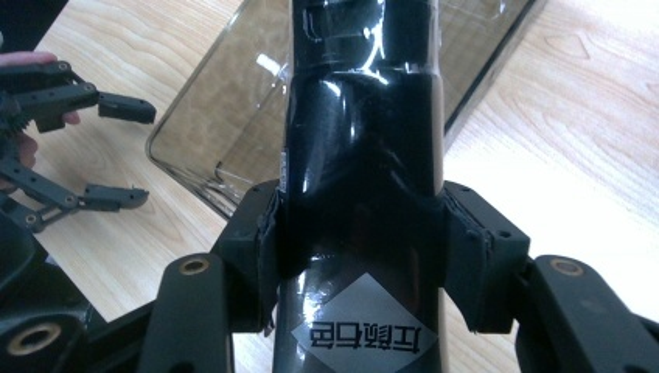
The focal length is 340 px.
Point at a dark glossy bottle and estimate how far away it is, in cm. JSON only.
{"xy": [362, 255], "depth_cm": 7.9}
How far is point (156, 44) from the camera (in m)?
0.33
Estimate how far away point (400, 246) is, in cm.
7.9
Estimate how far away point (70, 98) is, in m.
0.24
